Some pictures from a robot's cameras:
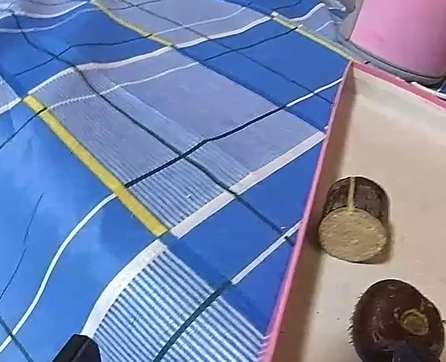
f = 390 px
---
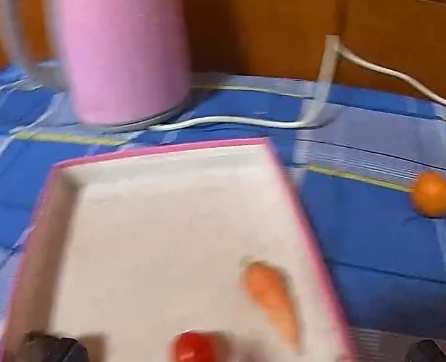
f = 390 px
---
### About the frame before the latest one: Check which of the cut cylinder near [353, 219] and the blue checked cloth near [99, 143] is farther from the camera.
blue checked cloth

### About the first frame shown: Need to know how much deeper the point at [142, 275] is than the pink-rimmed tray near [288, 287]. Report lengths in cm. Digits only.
3.3

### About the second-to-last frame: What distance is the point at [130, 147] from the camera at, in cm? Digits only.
23.1

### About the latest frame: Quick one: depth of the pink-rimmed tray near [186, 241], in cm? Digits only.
27.9

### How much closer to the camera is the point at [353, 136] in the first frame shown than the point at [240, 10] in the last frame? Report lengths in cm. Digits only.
22.0

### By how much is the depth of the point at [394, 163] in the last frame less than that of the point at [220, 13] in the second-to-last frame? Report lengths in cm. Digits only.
8.6

